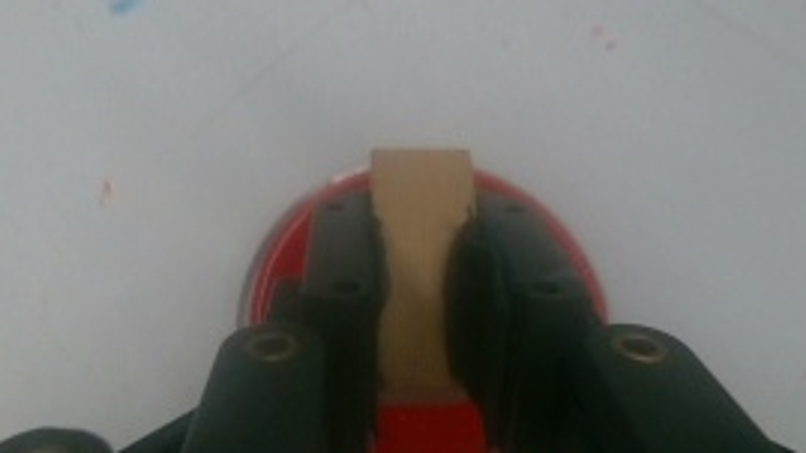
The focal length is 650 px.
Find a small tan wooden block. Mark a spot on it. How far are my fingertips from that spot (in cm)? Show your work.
Where the fingertips would meet: pixel (416, 265), depth ≈ 11.2 cm
Small tan wooden block: pixel (420, 178), depth ≈ 10.0 cm
Forward = object depth - fingertip depth = 10.0 - 11.2 = -1.2 cm
Right of the fingertips ≈ 0.0 cm
Down from the fingertips ≈ -1.4 cm
Distance = √(forward² + right² + down²) = √((-1.2)² + 0.0² + (-1.4)²) = 1.8 cm
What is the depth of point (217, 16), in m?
0.185
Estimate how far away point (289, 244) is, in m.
0.136
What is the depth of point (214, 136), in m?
0.169
